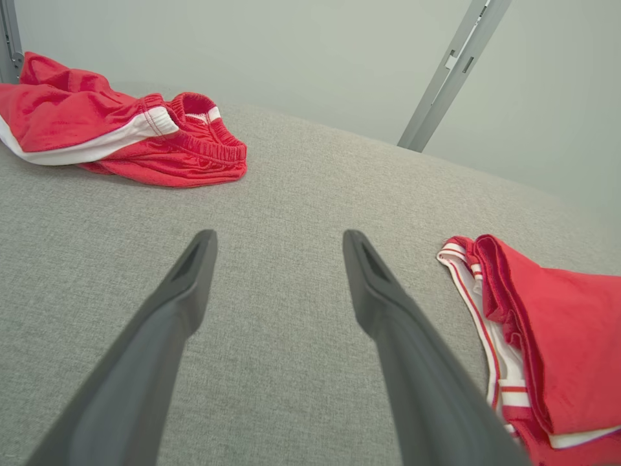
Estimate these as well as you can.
point (220, 338) z-depth ... 7.7 inches
point (206, 284) depth value ... 3.5 inches
sensor-to-point (523, 378) distance ... 9.4 inches
point (125, 363) depth ... 2.3 inches
point (570, 182) z distance from camera ... 36.8 inches
point (409, 347) camera distance ... 2.8 inches
point (564, 129) camera range ... 33.0 inches
